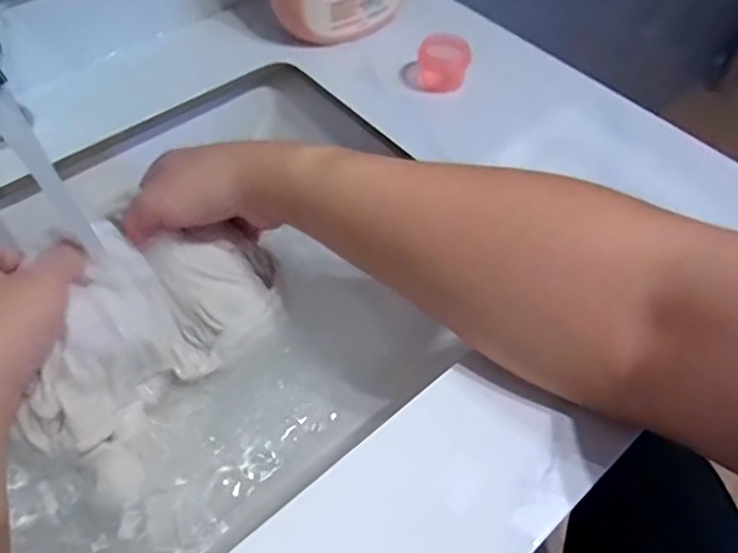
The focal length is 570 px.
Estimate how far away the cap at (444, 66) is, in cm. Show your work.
Opposite edges: (444, 32), (444, 92)
True size ≈ 4.9 cm
Size in the image = 92 − 32 = 60 px
Depth = focal length × true size / size in the image = 570 × 4.9 / 60 = 46.5 cm
